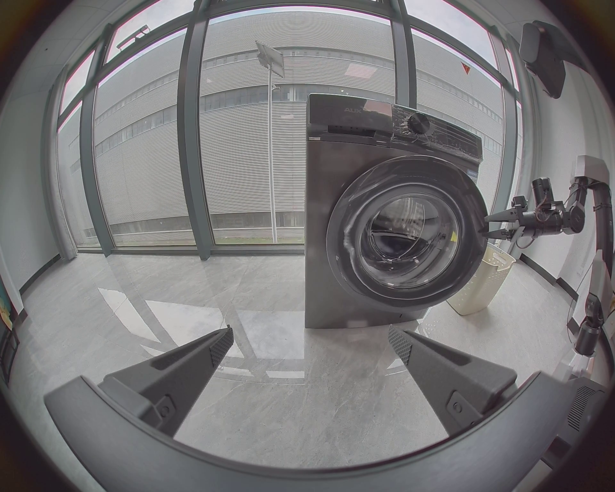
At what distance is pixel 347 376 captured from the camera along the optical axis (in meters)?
0.497

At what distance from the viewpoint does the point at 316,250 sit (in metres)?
0.498

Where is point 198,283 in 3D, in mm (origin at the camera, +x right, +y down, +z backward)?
(-696, 249, -933)

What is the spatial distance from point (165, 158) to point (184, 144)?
336 millimetres

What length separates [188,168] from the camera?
2.934 feet

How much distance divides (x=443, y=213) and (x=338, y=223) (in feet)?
1.208

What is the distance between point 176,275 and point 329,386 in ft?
3.814

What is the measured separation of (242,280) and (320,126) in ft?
3.055

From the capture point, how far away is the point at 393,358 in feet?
1.787

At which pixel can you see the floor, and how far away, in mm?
[269,308], 798 mm

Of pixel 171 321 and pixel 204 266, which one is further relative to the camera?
pixel 204 266

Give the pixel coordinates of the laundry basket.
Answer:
[482,290]

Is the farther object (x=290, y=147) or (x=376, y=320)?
(x=290, y=147)

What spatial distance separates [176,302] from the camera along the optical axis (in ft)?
2.538

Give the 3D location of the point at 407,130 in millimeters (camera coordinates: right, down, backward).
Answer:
(258, -294, -331)

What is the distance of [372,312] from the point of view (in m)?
0.636

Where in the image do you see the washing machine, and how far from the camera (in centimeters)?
[390, 212], 45.7 centimeters

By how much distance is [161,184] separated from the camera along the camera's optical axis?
1.034m

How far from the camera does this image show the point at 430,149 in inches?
13.77
